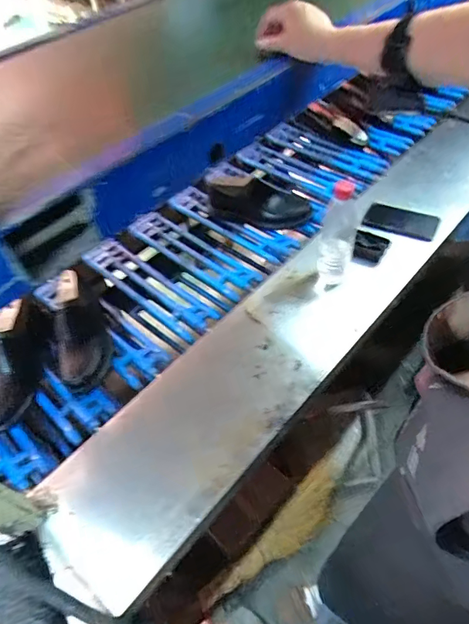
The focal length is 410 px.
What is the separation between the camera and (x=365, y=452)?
4.059ft

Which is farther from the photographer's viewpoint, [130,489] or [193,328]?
[193,328]

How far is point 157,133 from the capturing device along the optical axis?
0.47 meters

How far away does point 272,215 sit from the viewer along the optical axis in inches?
39.12

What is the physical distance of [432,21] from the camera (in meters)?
0.45

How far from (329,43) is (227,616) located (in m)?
1.28

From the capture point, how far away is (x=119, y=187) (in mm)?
459

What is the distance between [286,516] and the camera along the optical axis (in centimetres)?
108.2

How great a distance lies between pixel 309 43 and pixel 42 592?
782mm

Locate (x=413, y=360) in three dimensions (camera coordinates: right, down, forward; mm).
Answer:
(613, 166, 1412)

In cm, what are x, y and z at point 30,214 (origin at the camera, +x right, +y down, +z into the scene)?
(-19.9, -9.5, 40.1)

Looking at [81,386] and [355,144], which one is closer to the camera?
[81,386]

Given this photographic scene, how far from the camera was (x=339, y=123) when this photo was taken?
123.9 centimetres

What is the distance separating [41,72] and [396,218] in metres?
0.80

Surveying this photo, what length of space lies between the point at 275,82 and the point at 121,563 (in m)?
0.68

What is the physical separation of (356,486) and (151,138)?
3.672 feet

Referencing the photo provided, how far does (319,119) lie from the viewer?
1207 millimetres

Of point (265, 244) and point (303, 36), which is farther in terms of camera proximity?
point (265, 244)

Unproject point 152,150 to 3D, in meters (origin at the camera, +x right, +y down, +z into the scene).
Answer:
(-0.092, -0.181, 0.462)

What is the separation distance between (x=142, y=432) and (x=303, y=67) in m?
0.60

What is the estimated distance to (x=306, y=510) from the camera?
1.11 m

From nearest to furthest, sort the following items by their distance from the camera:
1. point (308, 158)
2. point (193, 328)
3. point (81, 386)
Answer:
point (81, 386) → point (193, 328) → point (308, 158)

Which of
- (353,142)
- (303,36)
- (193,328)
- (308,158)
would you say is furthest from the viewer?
(308,158)
